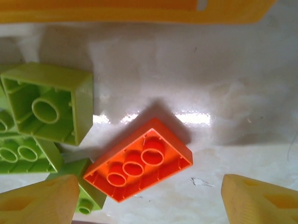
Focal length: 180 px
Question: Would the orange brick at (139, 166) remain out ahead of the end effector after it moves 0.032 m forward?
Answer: no

